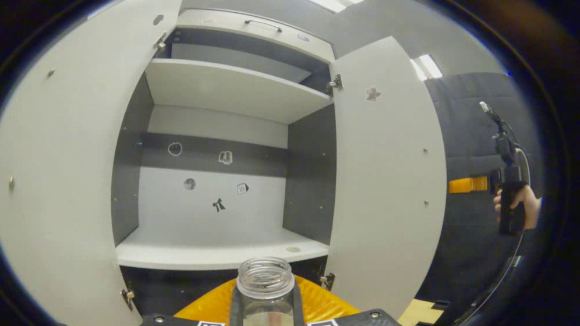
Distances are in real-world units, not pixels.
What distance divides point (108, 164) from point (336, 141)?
20.27 inches

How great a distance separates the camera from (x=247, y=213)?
23.96 inches

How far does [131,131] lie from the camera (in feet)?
1.035

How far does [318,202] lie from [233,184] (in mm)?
287

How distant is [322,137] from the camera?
562 millimetres

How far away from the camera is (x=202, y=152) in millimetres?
558

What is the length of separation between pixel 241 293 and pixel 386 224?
1.117 ft

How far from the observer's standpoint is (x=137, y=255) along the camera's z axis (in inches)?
8.79

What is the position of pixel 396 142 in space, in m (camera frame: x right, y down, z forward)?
(0.223, -0.055, 0.345)

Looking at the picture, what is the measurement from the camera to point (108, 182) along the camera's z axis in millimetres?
177

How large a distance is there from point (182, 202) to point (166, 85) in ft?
1.337

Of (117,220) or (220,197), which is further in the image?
(220,197)

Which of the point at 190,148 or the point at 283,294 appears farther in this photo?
the point at 190,148

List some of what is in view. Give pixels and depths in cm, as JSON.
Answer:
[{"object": "bottle", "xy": [266, 315], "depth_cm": 6.9}, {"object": "open cabinet", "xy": [218, 250], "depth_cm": 36.0}]

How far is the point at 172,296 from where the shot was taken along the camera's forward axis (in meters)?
0.321

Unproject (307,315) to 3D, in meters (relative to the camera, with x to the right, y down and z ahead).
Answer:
(0.013, 0.088, 0.066)

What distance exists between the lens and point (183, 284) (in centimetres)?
39.9

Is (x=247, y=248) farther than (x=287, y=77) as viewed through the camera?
No
